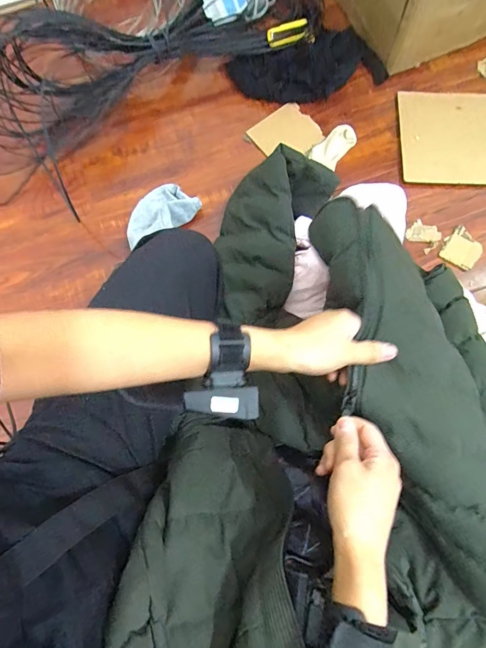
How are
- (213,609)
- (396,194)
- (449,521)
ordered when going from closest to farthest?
(213,609) < (449,521) < (396,194)

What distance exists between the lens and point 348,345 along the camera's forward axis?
34.8 cm

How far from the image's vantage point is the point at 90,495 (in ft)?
1.141

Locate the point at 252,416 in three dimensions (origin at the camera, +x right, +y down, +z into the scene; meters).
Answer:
(0.009, 0.084, 0.329)

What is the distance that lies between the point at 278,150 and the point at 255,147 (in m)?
0.186

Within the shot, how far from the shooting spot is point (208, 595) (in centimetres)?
32.3

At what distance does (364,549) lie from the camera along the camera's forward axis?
27.2 centimetres

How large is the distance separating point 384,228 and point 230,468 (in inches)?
12.75

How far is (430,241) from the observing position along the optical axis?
0.728 metres

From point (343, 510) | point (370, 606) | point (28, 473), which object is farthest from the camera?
point (28, 473)

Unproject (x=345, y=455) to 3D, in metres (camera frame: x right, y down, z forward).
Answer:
(0.090, 0.115, 0.318)

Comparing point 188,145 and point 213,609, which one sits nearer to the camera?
point 213,609

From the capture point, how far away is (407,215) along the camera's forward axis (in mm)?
746

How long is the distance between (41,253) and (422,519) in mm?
803

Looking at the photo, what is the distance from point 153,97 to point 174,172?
0.722 ft

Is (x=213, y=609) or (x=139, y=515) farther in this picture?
(x=139, y=515)

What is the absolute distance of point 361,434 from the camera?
0.341m

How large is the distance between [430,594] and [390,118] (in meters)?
0.867

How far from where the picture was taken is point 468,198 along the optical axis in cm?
75.5

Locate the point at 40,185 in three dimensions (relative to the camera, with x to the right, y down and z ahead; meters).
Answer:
(-0.440, -0.301, 0.786)

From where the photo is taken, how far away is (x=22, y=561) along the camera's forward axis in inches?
10.96

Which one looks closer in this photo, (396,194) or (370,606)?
(370,606)

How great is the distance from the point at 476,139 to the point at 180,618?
38.74 inches
